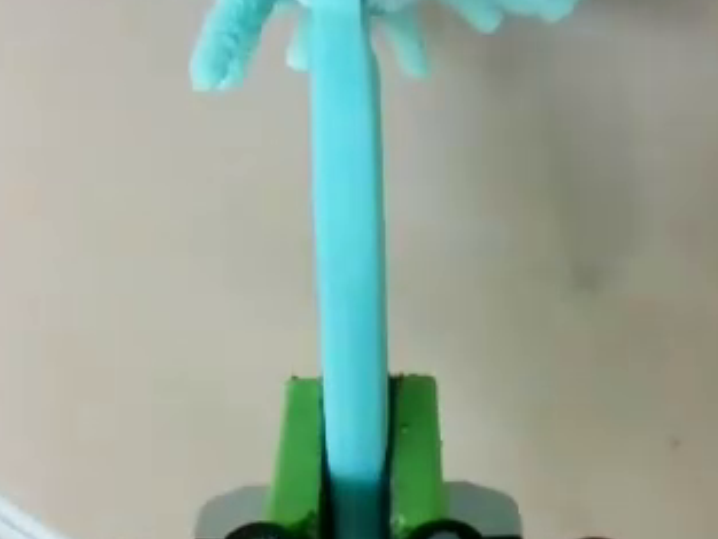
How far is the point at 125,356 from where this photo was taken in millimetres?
279

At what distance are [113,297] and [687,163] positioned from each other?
184 mm

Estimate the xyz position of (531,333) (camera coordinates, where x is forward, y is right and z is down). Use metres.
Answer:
(0.225, 0.048, 0.018)

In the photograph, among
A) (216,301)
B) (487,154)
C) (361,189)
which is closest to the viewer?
(361,189)

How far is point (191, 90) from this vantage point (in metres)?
0.230

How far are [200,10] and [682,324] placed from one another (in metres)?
0.157

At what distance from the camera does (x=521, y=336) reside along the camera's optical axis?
0.743 feet

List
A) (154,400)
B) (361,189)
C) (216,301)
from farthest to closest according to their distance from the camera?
(154,400)
(216,301)
(361,189)

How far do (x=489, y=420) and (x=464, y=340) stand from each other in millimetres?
27

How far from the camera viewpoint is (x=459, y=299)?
0.228 m

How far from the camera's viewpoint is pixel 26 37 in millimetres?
242

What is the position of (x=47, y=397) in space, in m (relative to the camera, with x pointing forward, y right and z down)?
(0.302, -0.120, 0.050)

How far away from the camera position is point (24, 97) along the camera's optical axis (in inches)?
9.88

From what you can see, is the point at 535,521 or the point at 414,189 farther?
the point at 535,521

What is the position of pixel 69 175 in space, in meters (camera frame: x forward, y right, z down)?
(0.256, -0.094, -0.030)

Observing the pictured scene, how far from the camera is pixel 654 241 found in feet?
0.669

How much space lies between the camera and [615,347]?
218mm

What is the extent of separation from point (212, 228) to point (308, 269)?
0.106 ft

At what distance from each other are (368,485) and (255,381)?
0.146 meters

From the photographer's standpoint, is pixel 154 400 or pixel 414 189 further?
pixel 154 400

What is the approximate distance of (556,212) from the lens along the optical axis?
210 millimetres

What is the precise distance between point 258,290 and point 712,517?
0.510 ft

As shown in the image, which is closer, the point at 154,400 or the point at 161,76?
the point at 161,76
